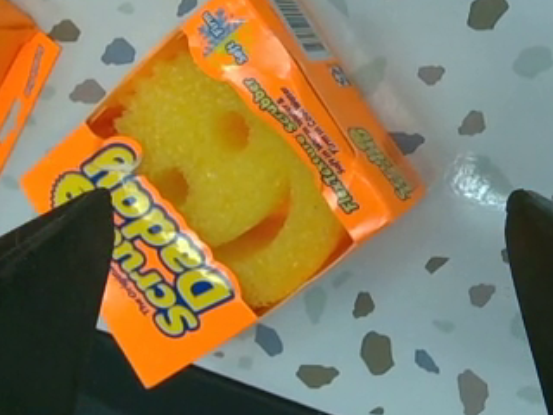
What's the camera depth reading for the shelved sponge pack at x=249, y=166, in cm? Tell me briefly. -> 24.9 cm from the camera.
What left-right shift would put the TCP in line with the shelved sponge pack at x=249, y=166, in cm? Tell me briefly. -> It comes to 2.2 cm left.
